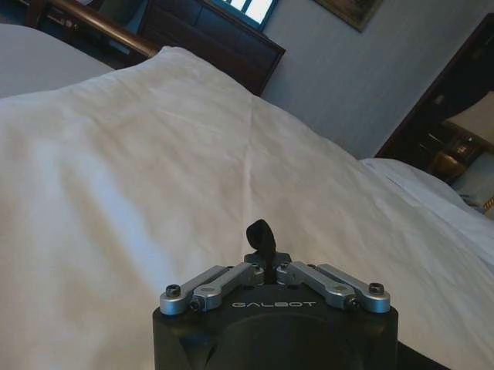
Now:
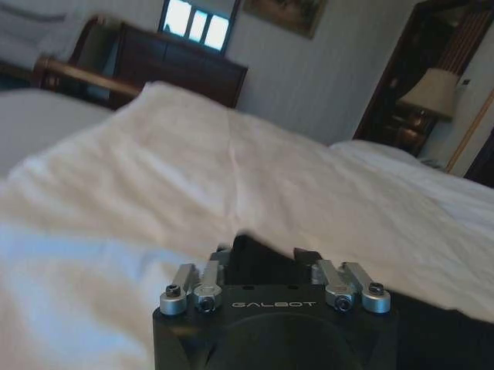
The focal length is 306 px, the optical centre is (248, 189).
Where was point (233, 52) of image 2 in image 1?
[273, 28]
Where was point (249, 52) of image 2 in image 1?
[290, 35]
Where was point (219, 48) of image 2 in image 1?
[259, 21]
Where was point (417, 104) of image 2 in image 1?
[467, 129]
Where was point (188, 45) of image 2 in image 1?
[228, 12]
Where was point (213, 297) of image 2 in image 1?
moved
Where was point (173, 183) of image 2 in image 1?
[120, 240]
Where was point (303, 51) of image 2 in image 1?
[349, 44]
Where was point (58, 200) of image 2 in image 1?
out of view
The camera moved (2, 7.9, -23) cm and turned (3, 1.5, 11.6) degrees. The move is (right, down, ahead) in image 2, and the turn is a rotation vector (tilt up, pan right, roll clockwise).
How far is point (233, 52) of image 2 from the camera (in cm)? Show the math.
Match in image 1: (273, 28)
Lens distortion: small
With the camera's turn undone = (273, 28) rotated by (-3, -1.5, -11.6) degrees = (234, 47)
Disparity in y = 47 - 52 = -5 px, too small to triangulate
Depth by eye: about 321.1 cm
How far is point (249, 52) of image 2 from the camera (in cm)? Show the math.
Match in image 1: (290, 35)
Lens distortion: small
With the camera's turn undone = (290, 35) rotated by (-3, -1.5, -11.6) degrees = (252, 50)
Disparity in x = 252 - 249 = 3 px, too small to triangulate
Depth by eye: about 323.7 cm
